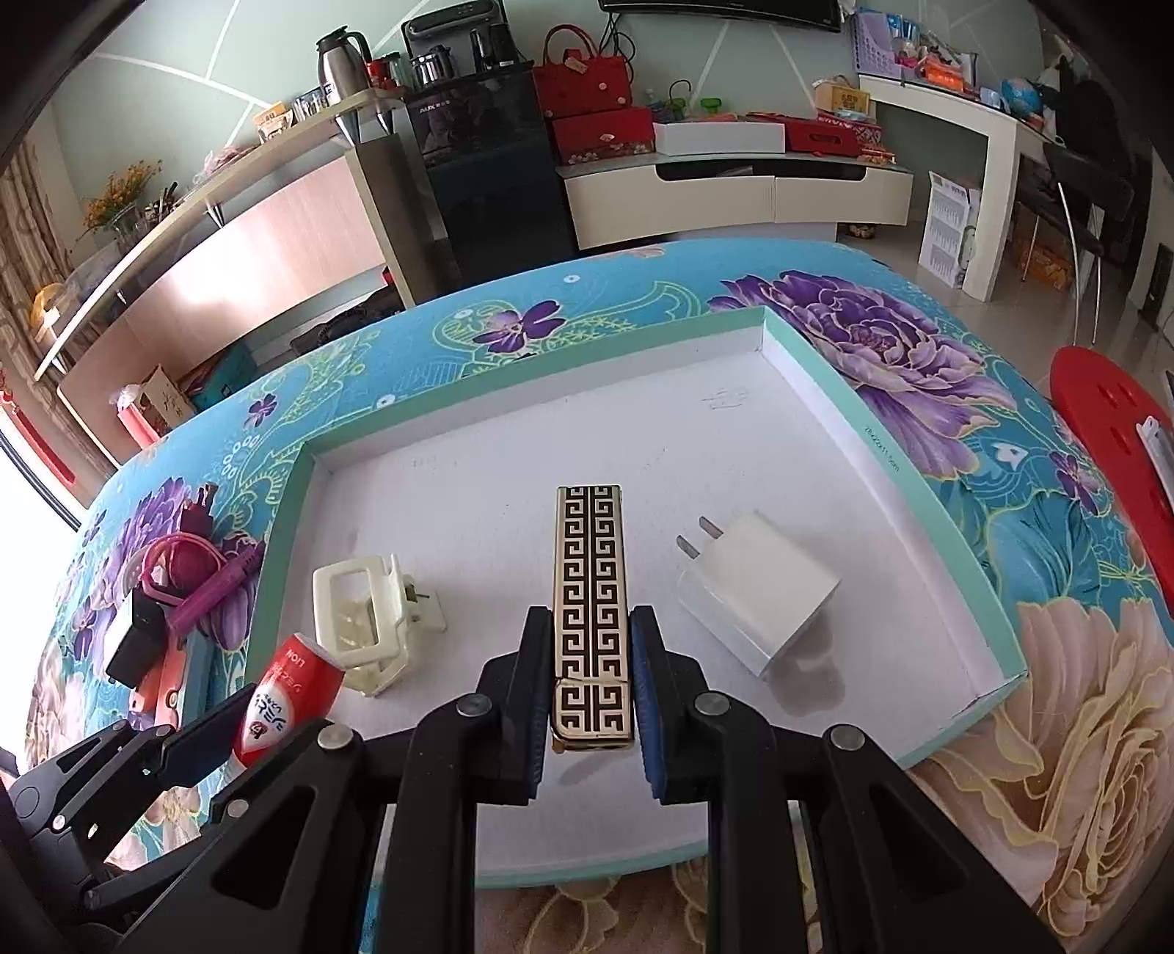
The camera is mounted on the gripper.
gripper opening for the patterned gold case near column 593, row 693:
1.9 cm.
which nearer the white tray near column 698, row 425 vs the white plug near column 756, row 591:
The white plug.
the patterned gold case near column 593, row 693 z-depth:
9.9 cm.
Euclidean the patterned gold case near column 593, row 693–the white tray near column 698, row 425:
15.7 cm.
